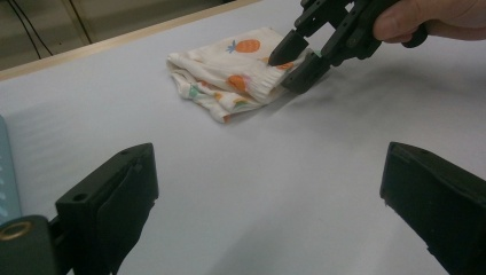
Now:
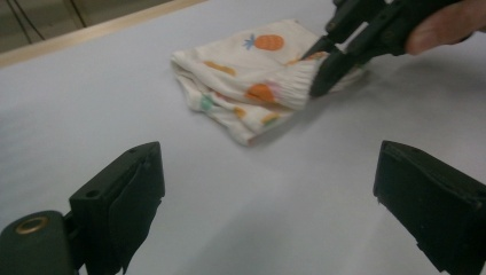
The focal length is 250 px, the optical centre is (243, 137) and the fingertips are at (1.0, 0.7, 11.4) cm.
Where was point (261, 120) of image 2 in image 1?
[233, 101]
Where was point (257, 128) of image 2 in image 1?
[230, 107]
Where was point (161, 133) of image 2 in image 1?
[157, 123]
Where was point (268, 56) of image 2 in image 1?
[247, 56]
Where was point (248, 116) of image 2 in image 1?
[224, 98]
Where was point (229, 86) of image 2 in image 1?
[214, 75]
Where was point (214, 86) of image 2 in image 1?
[202, 75]
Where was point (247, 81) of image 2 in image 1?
[228, 72]
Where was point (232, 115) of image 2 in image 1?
[213, 99]
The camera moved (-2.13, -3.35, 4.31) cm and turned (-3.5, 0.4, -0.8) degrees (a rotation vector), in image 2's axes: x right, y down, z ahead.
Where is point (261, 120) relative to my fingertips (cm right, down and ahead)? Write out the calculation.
Same point in image 1: (233, 101)
Lens distortion: small
Without the rotation = (233, 101) rotated by (3.5, -0.4, 0.8) degrees = (232, 85)
Parallax in y = 85 - 120 = -35 px
Pixels from centre = 85 - 137 = -52 px
Depth = (focal length · move down - pixels from centre · move ahead) / parallax = (250 · (-3.35) - (-52) · 4.31) / (-35) = (-837.5 - (-224.12)) / (-35) = -613.38 / (-35) = 17.5 cm
Right of the camera = (x - centre x) · depth / focal length = (261 - 243) · 17.5 / 250 = 1.3 cm
Down from the camera = (y - centre y) · depth / focal length = (120 - 137) · 17.5 / 250 = -1.2 cm
Offset = (right, down, depth) - fingertips = (1.3, -1.2, 17.5) - (1.0, 0.7, 11.4) = (0.3, -1.9, 6.1) cm
Would closing now pinch that exact spot? no
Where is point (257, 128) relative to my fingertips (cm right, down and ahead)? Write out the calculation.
Same point in image 1: (230, 107)
Lens distortion: small
Without the rotation = (230, 107) rotated by (3.5, -0.4, 0.8) degrees = (229, 91)
Parallax in y = 91 - 128 = -37 px
Pixels from centre = 91 - 137 = -46 px
Depth = (focal length · move down - pixels from centre · move ahead) / parallax = (250 · (-3.35) - (-46) · 4.31) / (-37) = (-837.5 - (-198.26)) / (-37) = -639.24 / (-37) = 17.3 cm
Right of the camera = (x - centre x) · depth / focal length = (257 - 243) · 17.3 / 250 = 1.0 cm
Down from the camera = (y - centre y) · depth / focal length = (128 - 137) · 17.3 / 250 = -0.6 cm
Offset = (right, down, depth) - fingertips = (1.0, -0.6, 17.3) - (1.0, 0.7, 11.4) = (0.0, -1.3, 5.9) cm
Would closing now pinch that exact spot? no
